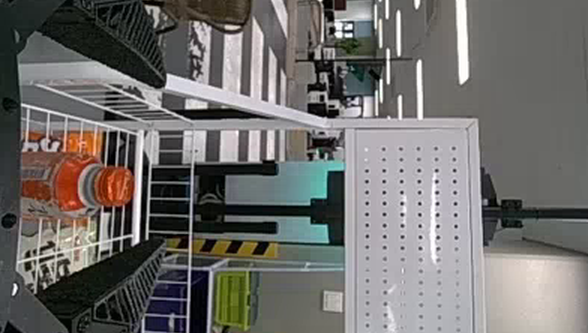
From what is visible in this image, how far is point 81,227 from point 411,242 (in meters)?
0.541

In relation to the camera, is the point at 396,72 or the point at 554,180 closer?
the point at 554,180

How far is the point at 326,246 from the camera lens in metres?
2.123

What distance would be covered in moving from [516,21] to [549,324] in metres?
2.503

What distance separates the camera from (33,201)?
293 millimetres

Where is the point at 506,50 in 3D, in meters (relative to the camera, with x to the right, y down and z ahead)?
(1.991, -1.092, 3.011)

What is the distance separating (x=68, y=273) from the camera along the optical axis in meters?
0.527

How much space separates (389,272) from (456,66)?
4.279 meters

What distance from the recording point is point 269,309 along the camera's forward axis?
2122 millimetres

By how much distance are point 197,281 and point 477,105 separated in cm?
325.0

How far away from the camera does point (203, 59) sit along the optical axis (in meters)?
2.791

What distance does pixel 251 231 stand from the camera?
5.593 ft

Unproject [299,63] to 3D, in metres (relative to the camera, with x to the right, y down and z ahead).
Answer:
(0.107, -2.094, 6.581)

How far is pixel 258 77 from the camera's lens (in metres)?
4.443

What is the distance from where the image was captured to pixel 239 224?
1.722m

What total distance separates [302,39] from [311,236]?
5.595 metres

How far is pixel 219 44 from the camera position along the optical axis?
10.377 ft

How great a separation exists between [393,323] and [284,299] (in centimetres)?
176.7

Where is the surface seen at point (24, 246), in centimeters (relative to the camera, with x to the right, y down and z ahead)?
(-42.0, 12.5, 50.1)

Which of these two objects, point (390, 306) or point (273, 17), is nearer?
point (390, 306)

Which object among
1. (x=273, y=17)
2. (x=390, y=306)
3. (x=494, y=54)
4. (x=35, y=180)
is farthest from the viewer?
(x=273, y=17)

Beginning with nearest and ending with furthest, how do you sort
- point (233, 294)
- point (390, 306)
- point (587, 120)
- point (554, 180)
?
point (390, 306) < point (233, 294) < point (587, 120) < point (554, 180)
